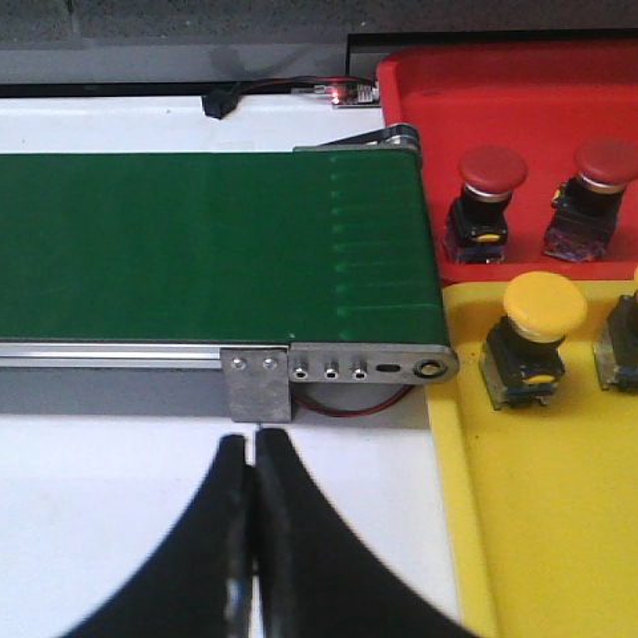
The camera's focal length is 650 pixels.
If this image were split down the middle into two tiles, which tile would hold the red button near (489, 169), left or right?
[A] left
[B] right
[B]
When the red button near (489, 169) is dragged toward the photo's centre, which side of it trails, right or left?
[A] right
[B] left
[A]
